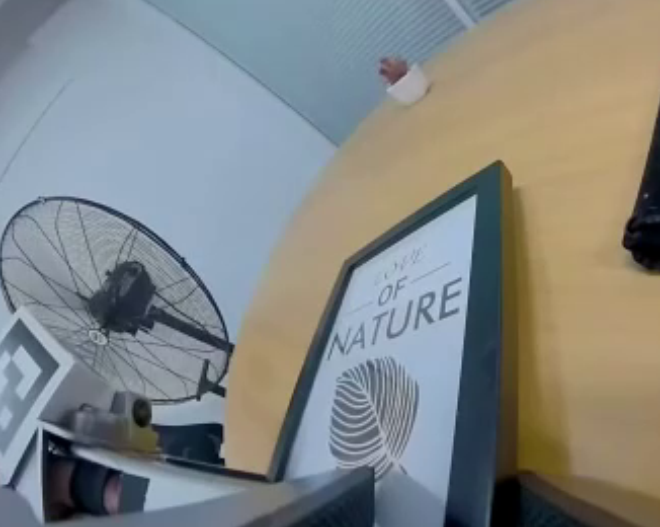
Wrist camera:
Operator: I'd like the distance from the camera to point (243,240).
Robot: 182.5 cm
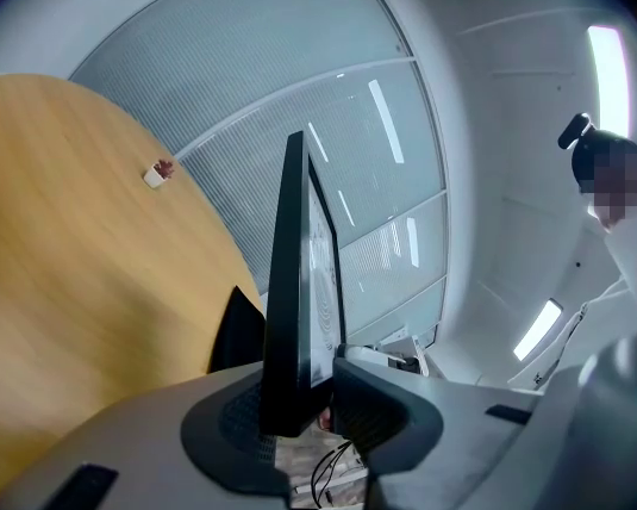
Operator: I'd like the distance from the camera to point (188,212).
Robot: 52.3 cm
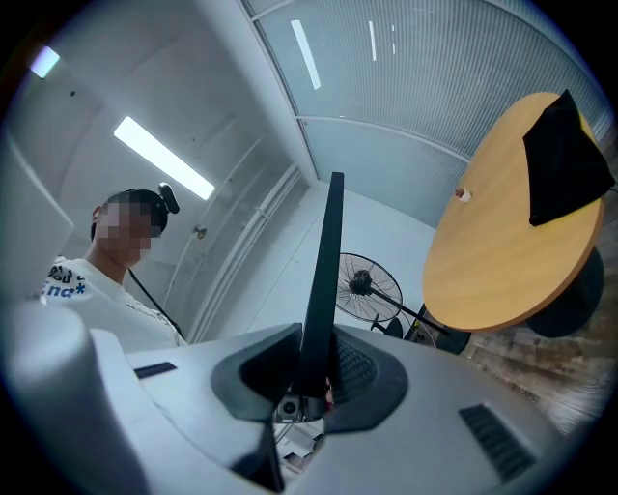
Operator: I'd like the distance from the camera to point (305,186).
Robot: 266.4 cm
